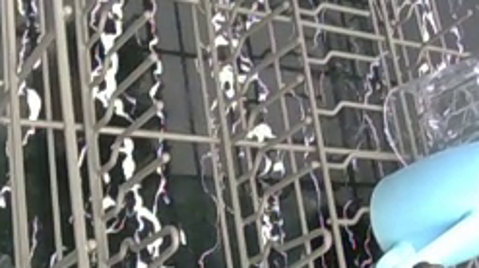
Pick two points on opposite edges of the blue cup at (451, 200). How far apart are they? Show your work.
True span ≈ 7.4 cm
Edge pixels: (434, 156), (473, 257)
Span in pixels = √((473 - 434)² + (257 - 156)²) = 108 px
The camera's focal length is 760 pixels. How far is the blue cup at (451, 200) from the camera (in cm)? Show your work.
Depth = focal length · true span / span in pixels = 760 · 7.4 / 108 = 52.1 cm
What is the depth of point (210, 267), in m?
0.530
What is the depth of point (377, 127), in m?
0.659
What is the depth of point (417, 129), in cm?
59.4
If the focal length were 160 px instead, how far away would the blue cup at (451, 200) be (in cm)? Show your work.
Depth = focal length · true span / span in pixels = 160 · 7.4 / 108 = 11.0 cm
